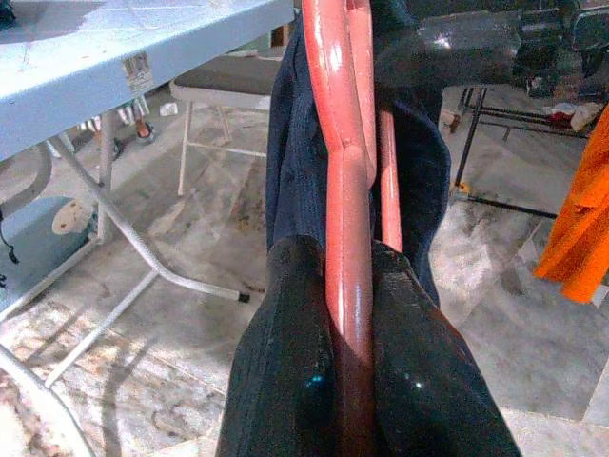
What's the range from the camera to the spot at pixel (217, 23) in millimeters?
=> 448
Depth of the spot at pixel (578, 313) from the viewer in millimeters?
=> 1037
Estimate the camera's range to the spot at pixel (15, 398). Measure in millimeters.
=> 831
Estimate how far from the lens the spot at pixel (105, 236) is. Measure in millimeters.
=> 1091
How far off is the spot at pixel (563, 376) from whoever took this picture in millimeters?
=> 902
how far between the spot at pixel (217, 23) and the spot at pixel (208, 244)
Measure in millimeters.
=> 808
